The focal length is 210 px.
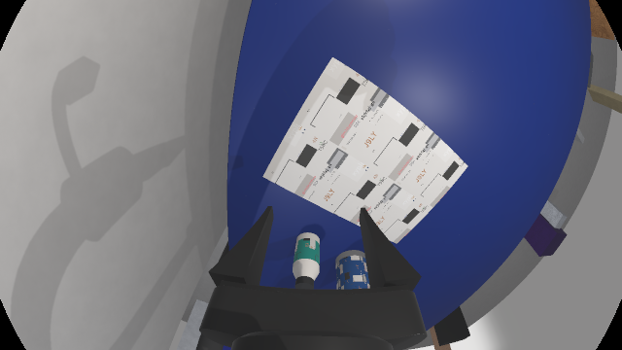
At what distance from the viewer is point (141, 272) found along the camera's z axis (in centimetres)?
41.4

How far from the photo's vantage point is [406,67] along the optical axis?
24.1cm

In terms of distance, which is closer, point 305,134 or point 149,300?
point 305,134

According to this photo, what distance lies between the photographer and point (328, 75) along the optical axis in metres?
0.255

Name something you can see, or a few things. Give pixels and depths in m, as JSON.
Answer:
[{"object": "bottle", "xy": [306, 261], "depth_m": 0.321}]

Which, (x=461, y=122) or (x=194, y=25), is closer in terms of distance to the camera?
(x=461, y=122)

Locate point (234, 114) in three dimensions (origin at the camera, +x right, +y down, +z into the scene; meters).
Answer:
(-0.113, -0.090, 0.285)

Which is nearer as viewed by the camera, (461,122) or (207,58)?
(461,122)

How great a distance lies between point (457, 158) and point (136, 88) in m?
0.653

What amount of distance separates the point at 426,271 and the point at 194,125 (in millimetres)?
839

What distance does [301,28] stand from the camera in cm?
22.6

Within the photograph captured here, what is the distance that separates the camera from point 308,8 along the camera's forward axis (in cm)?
21.2

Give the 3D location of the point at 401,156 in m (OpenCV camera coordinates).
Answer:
(0.142, -0.030, 0.303)

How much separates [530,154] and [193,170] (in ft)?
3.352

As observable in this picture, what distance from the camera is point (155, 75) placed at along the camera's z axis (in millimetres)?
362

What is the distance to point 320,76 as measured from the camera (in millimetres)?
257

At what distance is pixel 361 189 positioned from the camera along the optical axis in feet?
1.093

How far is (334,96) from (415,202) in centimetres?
23.3
